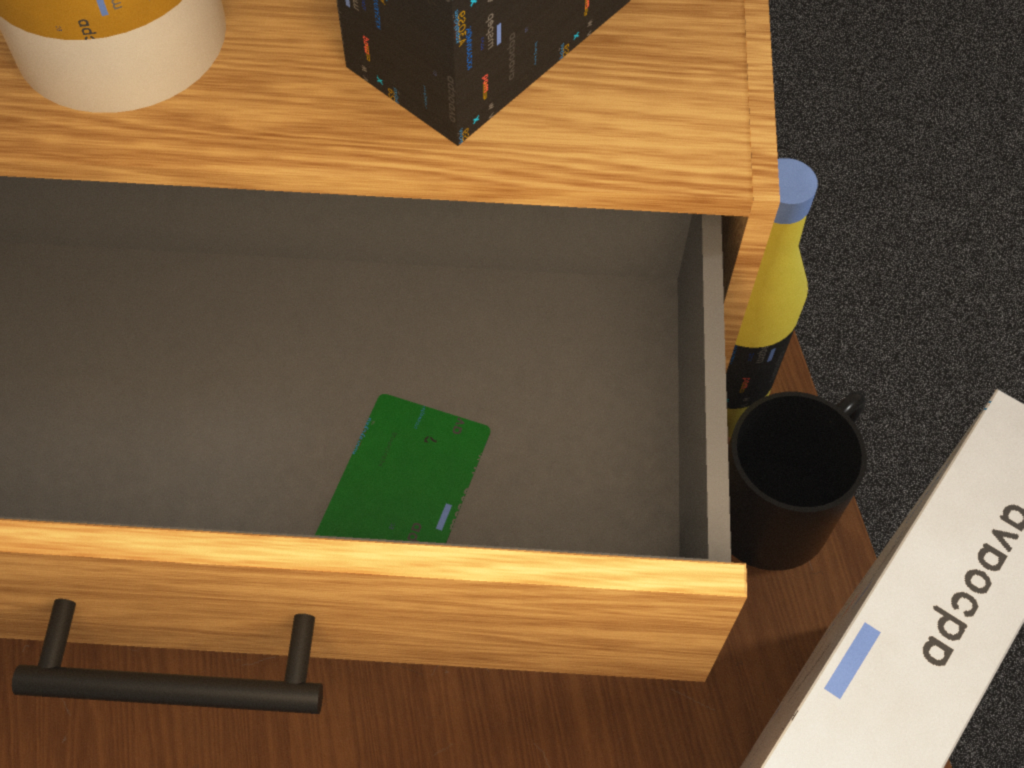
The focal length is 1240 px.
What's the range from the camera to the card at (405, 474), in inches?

21.5

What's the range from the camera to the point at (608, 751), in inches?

28.6

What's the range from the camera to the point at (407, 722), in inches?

28.9

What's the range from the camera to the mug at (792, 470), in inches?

32.0

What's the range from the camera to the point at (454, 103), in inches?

18.7

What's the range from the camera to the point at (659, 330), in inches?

23.0

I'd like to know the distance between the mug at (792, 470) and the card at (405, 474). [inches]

13.9

